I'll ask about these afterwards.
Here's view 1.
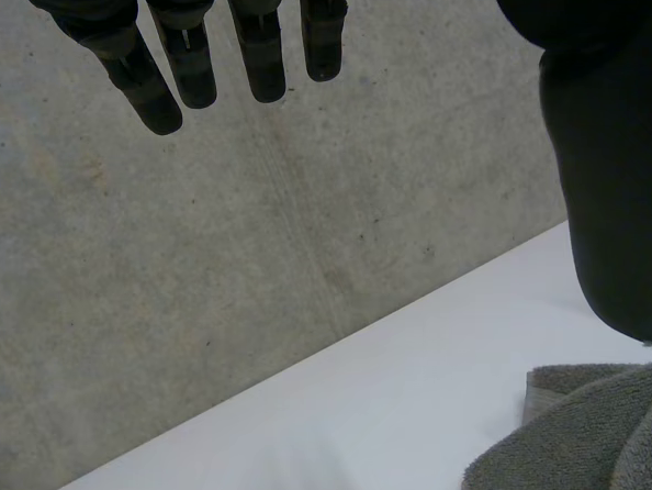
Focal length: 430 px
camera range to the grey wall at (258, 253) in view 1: 71.0 centimeters.
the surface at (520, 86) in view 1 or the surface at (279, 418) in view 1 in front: The surface at (279, 418) in view 1.
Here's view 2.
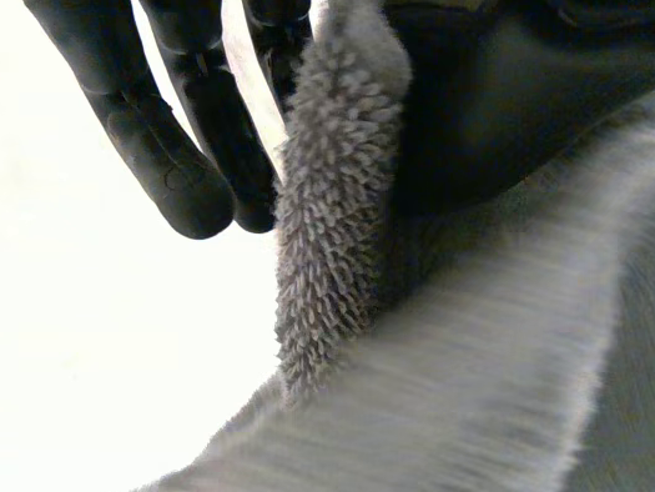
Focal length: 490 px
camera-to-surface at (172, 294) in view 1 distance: 67.7 centimeters.
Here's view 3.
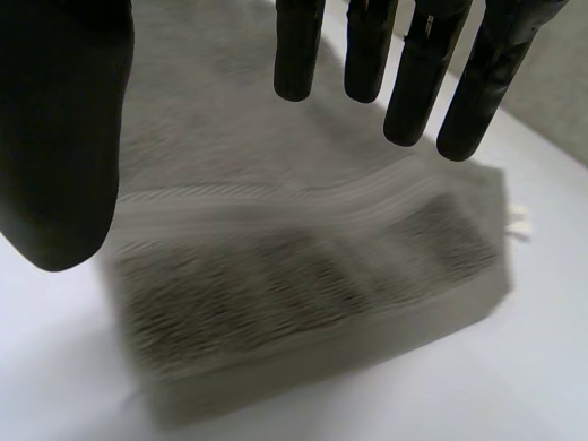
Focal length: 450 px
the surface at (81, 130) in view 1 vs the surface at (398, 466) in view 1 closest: The surface at (398, 466) in view 1.
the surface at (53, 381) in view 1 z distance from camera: 63.9 centimeters.
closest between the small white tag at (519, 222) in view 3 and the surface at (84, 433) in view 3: The surface at (84, 433) in view 3.
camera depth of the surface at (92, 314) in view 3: 16.9 centimeters.
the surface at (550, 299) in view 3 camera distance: 29.0 centimeters.
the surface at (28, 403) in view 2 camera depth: 61.9 centimeters.
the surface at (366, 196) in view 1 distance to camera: 75.4 centimeters.
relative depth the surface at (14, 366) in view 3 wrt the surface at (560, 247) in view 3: -21.7 centimeters.
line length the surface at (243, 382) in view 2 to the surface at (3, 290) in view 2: 35.7 centimeters.
